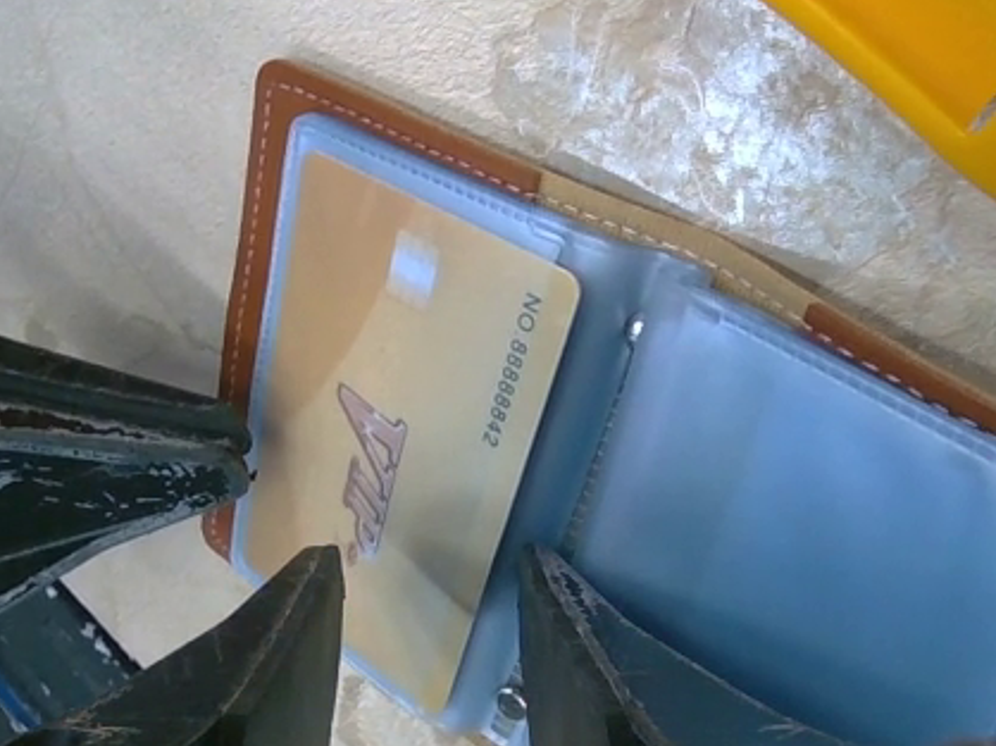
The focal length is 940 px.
Can you tell me whether moving the gripper 4 cm forward would leave its fingertips short of the gold card at (418, 344)? (yes/no) no
Is the gold card at (418, 344) more than 4.7 cm off the line the gripper points along? (yes/no) no
